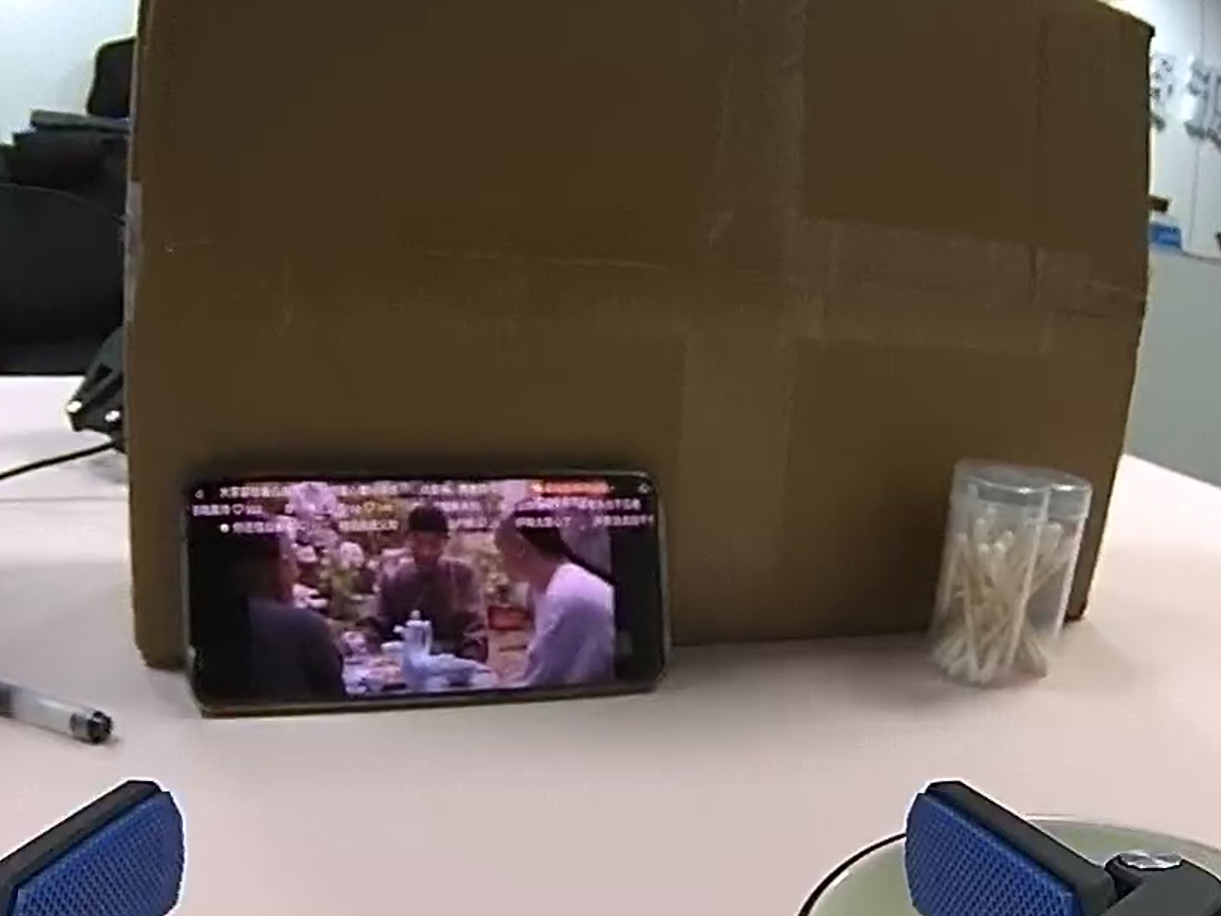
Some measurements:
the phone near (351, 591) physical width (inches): 3
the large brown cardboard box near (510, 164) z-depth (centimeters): 36
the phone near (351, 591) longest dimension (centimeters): 16
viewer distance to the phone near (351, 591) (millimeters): 359
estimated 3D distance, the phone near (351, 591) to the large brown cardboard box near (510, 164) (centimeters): 15
